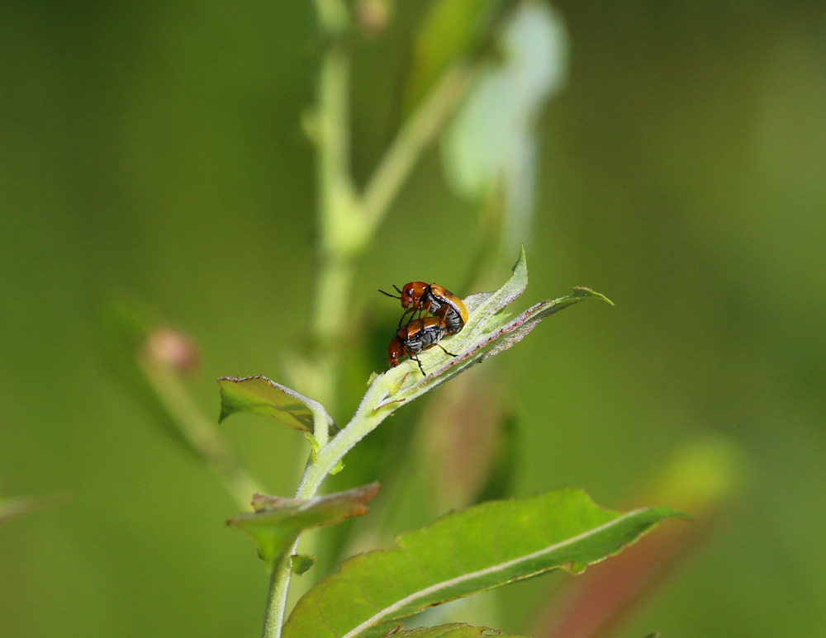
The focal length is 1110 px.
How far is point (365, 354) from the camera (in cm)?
15.7
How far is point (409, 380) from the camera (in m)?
0.103
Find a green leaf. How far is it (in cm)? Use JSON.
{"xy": [471, 339], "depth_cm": 10.5}
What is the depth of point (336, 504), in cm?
8.8
